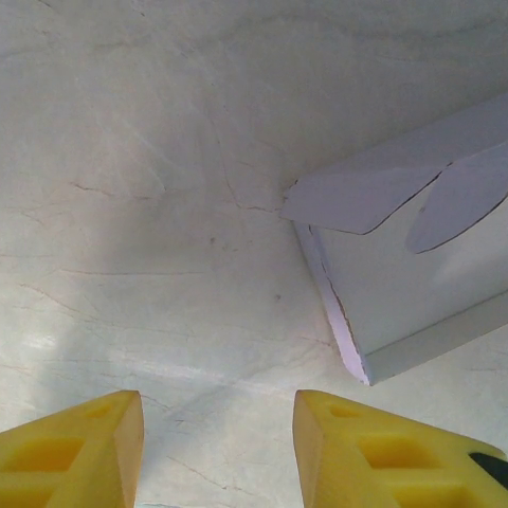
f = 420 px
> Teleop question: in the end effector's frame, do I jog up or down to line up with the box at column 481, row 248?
Down.
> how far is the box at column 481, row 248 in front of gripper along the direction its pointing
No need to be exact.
About 21 centimeters.
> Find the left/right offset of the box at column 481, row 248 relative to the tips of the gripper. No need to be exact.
Right by 20 centimeters.
